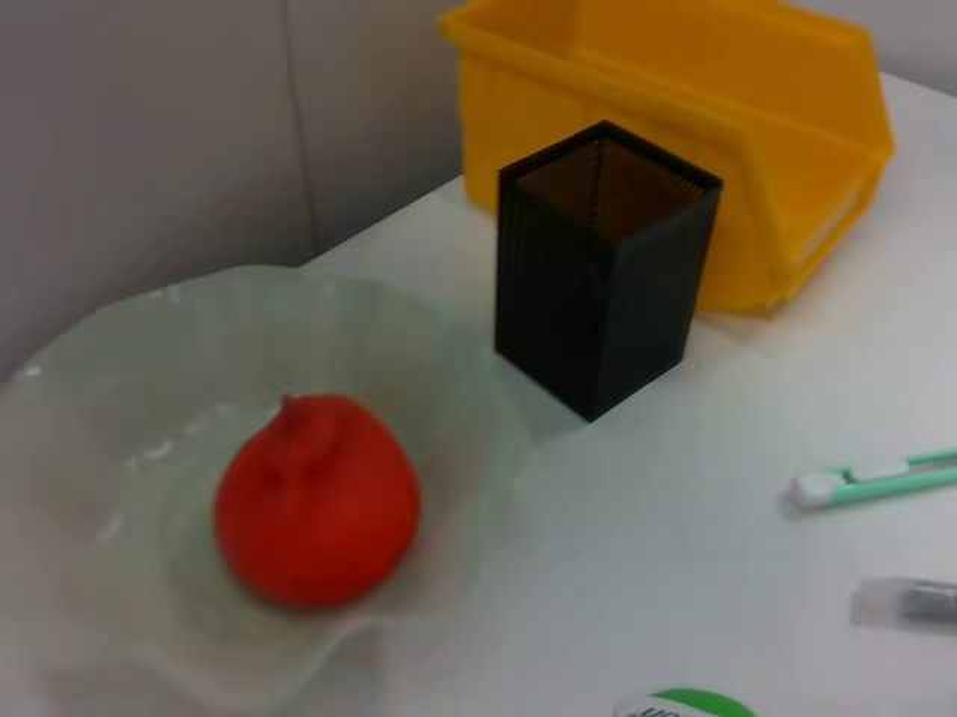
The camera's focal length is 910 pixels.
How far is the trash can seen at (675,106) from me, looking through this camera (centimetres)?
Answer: Approx. 42.0 centimetres
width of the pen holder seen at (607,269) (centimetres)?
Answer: Approx. 9.7 centimetres
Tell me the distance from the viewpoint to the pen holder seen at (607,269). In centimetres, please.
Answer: Approx. 37.3 centimetres
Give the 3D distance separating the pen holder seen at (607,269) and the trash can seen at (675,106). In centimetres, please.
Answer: Approx. 9.9 centimetres
